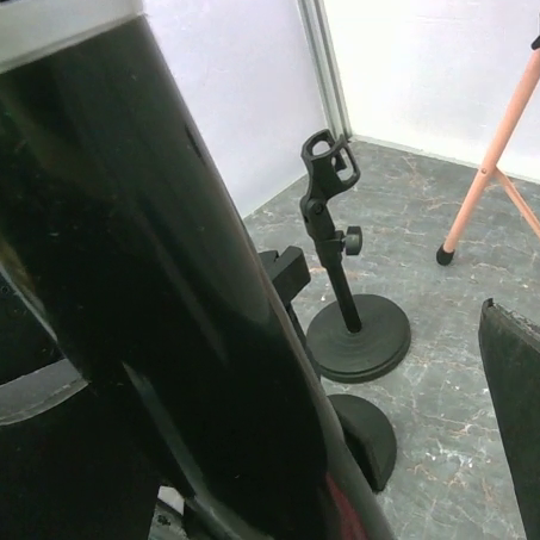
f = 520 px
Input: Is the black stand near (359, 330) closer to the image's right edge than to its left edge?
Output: yes
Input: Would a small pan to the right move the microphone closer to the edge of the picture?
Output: yes
